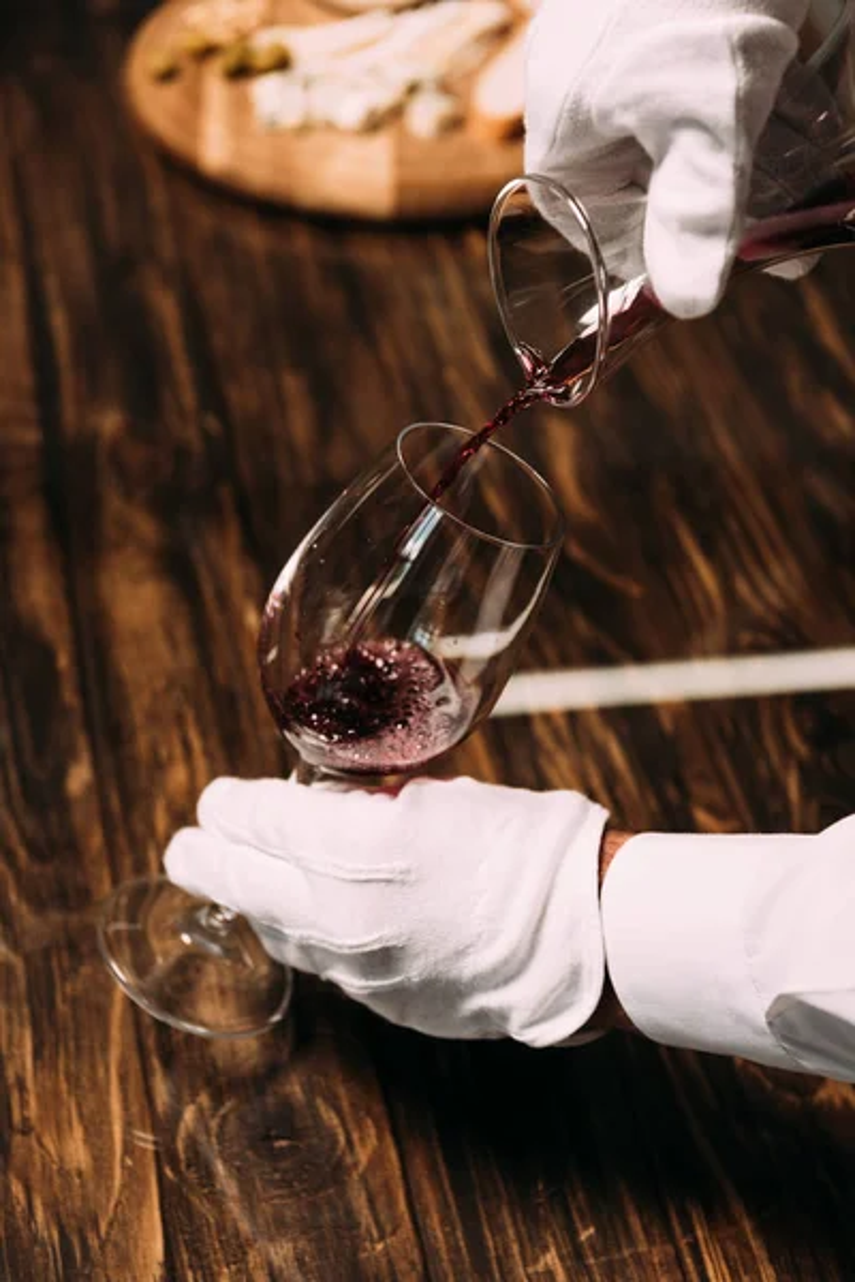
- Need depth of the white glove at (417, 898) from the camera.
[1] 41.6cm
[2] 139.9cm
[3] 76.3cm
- [3] 76.3cm
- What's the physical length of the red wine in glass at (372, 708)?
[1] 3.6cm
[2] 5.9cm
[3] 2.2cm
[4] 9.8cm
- [2] 5.9cm
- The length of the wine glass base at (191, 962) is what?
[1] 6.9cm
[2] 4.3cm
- [1] 6.9cm
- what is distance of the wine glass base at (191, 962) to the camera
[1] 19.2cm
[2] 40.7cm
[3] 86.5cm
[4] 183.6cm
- [3] 86.5cm
